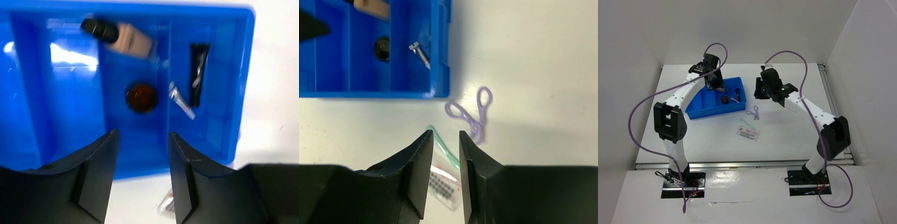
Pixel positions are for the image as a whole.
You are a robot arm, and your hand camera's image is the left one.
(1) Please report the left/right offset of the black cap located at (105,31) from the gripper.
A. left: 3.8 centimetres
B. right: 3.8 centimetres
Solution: A. left: 3.8 centimetres
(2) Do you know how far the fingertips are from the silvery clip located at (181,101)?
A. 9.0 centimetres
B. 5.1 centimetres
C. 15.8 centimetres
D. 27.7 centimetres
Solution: C. 15.8 centimetres
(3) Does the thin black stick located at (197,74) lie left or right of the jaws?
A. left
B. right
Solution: B. right
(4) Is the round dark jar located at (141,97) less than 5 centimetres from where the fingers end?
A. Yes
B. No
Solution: B. No
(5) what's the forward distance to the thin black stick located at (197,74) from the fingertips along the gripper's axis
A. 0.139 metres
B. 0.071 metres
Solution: A. 0.139 metres
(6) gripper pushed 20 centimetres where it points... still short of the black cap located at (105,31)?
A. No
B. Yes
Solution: A. No
